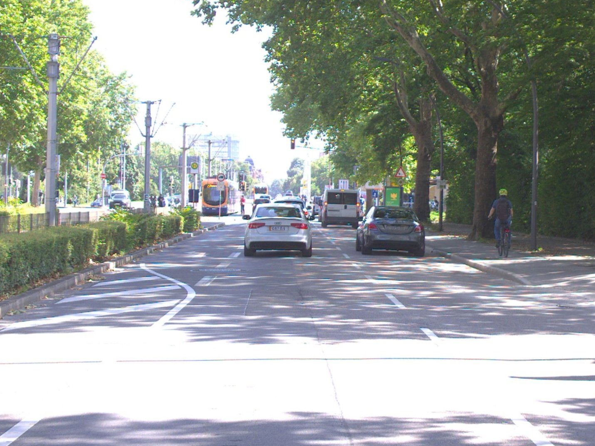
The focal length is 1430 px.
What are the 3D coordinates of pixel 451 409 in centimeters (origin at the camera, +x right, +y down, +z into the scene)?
(115, 138, 1064)

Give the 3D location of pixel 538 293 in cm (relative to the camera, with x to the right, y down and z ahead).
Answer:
(414, 121, 2442)

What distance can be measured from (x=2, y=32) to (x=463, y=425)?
69.6 m

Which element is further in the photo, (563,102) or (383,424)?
(563,102)

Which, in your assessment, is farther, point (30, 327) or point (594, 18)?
point (594, 18)

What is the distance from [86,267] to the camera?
28.7 meters

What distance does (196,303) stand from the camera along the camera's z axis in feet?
68.6

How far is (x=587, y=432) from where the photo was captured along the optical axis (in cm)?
984

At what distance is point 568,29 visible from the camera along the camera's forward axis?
46307 millimetres

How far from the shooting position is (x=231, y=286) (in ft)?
82.6

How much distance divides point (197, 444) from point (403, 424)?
162 centimetres

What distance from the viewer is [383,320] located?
1834cm

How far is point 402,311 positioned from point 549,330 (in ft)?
9.21

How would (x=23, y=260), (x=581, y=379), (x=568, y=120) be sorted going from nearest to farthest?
(x=581, y=379) → (x=23, y=260) → (x=568, y=120)

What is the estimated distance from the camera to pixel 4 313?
60.6ft

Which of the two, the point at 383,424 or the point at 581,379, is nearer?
the point at 383,424

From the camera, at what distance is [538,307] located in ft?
69.7

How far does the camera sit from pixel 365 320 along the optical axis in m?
18.3

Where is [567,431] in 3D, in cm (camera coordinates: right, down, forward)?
(186, 143, 981)

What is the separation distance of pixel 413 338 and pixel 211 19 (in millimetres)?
16402

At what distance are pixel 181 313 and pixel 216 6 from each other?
43.0ft

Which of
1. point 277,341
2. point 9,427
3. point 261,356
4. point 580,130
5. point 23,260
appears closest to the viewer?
point 9,427

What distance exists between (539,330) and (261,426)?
8.49m
